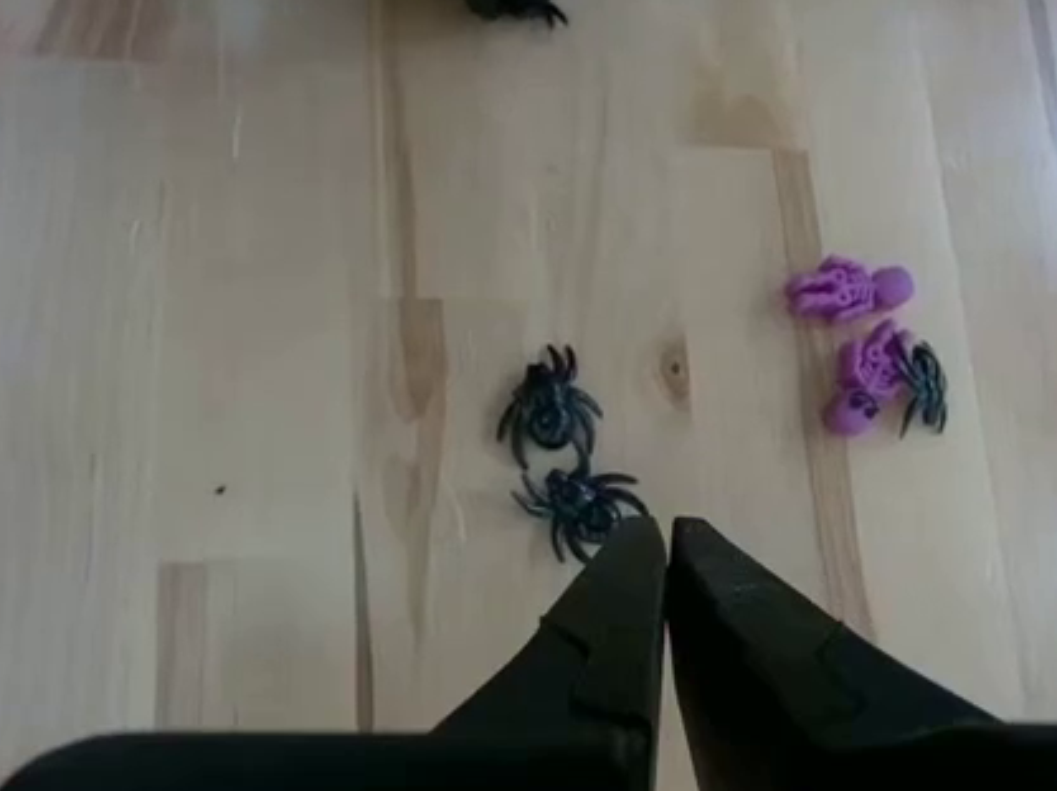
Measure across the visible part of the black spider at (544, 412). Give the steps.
True span: about 2.4 cm
Endpoints: (497, 435), (583, 393)
Apparent span = sqrt((583 - 497)^2 + (435 - 393)^2) = 96 px
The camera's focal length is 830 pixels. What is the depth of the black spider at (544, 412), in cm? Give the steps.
Depth = focal length * true span / apparent span = 830 * 2.4 / 96 = 20.8 cm
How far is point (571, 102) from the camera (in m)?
0.232
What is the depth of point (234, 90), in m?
0.213
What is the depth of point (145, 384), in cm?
19.4
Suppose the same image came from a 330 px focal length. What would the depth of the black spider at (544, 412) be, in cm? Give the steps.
Depth = focal length * true span / apparent span = 330 * 2.4 / 96 = 8.2 cm
